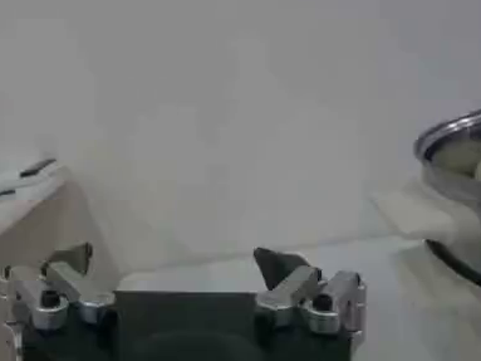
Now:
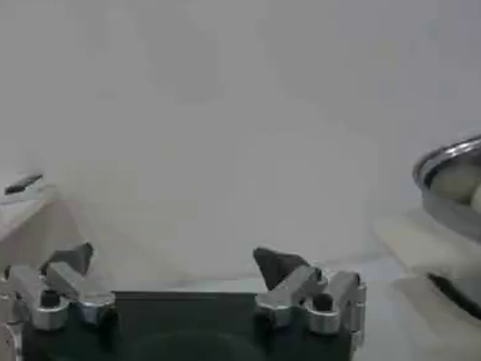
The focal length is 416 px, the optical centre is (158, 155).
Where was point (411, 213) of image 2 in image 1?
[411, 184]
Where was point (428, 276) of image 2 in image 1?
[426, 241]
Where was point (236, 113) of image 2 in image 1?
[244, 94]
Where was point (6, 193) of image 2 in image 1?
[21, 176]
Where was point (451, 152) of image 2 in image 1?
[452, 127]
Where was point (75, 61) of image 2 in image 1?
[85, 46]
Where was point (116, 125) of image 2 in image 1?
[125, 108]
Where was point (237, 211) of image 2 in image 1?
[246, 191]
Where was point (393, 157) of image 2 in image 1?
[401, 135]
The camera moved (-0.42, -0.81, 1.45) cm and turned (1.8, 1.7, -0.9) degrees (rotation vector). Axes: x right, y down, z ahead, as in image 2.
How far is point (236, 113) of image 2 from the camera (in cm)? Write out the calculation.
Same point in image 1: (244, 94)
Lens distortion: small
Without the rotation = (244, 94) rotated by (-1.8, -1.7, 0.9) degrees = (232, 109)
Shift in x = 232 - 236 = -4 px, too small to triangulate
Depth by eye ≈ 65.7 cm
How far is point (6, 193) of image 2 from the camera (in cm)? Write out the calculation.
Same point in image 1: (21, 176)
Lens distortion: small
Without the rotation = (21, 176) rotated by (-1.8, -1.7, 0.9) degrees = (6, 187)
Shift in y = 187 - 193 = -6 px, too small to triangulate
Depth by eye ≈ 65.2 cm
